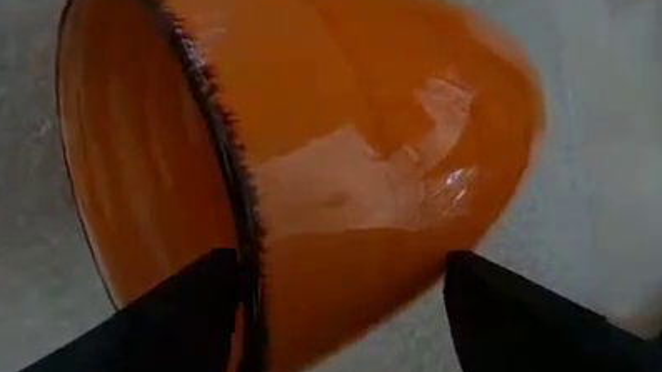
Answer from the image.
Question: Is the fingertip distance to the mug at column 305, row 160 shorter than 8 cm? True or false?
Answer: true

